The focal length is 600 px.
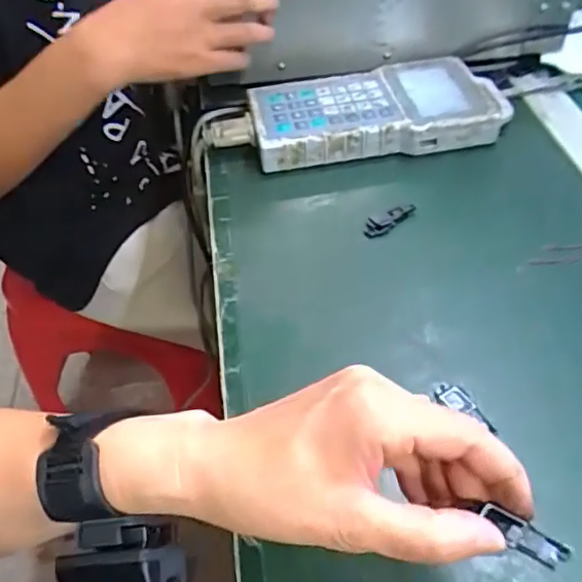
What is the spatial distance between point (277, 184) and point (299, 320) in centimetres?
13.6

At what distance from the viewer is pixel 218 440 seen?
9.95 inches

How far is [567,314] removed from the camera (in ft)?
1.275

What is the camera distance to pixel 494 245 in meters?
0.427

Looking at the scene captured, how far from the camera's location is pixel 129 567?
0.268 metres

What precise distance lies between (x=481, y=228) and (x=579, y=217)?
0.246 ft

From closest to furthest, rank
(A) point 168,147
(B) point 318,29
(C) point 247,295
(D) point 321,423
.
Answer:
1. (D) point 321,423
2. (C) point 247,295
3. (B) point 318,29
4. (A) point 168,147

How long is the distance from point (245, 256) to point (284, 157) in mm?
100

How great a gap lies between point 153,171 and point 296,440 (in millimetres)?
536

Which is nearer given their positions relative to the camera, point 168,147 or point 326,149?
point 326,149

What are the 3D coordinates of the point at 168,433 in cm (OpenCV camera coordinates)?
(-5.5, 6.4, 26.9)

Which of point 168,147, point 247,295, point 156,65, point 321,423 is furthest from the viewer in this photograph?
point 168,147

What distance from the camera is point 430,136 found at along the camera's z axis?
0.489 metres

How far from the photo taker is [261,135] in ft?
1.604

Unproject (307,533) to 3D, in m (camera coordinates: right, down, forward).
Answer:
(0.007, 0.095, 0.235)

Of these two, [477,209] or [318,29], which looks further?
[318,29]

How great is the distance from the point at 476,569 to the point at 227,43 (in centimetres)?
42.0

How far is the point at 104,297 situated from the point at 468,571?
1.745ft

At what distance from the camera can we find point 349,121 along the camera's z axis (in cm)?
49.8

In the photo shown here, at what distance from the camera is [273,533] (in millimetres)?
241

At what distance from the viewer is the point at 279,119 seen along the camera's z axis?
1.663 ft

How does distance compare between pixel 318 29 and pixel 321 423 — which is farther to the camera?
pixel 318 29

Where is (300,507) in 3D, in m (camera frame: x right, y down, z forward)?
(0.004, 0.084, 0.232)
